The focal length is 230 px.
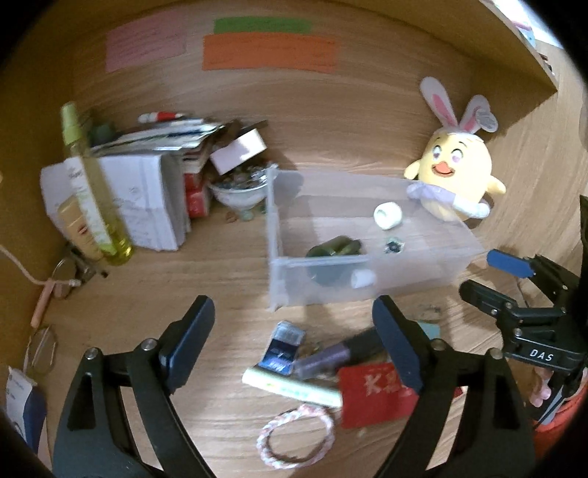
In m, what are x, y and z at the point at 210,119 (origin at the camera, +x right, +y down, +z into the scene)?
(-0.134, -0.190, 0.309)

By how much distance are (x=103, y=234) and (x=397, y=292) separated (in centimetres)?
36.9

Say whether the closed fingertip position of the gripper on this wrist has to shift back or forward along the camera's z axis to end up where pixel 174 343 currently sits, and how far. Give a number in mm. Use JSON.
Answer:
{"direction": "back", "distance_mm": 62}

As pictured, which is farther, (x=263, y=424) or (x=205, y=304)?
(x=263, y=424)

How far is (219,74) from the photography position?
0.26 m

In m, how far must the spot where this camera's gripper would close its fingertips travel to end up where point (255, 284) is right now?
0.12

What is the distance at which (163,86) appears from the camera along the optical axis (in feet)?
0.82

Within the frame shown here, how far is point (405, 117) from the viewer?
0.35m

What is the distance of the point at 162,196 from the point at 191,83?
0.659 ft

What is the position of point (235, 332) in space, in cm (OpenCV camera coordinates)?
(-5.7, 9.2, 20.0)

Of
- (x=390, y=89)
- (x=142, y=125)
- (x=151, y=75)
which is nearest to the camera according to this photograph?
(x=151, y=75)

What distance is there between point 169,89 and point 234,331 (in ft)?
1.17

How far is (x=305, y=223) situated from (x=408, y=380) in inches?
11.01

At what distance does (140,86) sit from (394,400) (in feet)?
1.68

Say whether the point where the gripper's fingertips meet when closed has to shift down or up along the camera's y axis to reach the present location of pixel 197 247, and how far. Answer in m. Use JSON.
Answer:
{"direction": "up", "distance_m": 0.022}

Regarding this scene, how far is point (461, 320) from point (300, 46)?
1.470 feet

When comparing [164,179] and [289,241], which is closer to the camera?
[164,179]

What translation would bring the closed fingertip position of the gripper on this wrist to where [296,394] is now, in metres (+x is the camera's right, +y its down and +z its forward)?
(0.003, 0.091, 0.019)

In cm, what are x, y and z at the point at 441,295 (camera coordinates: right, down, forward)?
(19.5, 7.7, 24.5)

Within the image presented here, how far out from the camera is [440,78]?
28.8 centimetres

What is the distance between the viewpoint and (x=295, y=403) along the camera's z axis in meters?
0.15

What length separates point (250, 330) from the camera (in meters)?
0.20

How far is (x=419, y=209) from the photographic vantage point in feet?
1.12

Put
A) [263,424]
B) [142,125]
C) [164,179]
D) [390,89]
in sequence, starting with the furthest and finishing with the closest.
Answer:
1. [390,89]
2. [142,125]
3. [164,179]
4. [263,424]

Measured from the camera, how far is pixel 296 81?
11.54 inches

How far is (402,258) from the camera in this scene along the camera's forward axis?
7.50 inches

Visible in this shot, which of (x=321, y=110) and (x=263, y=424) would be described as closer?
(x=263, y=424)
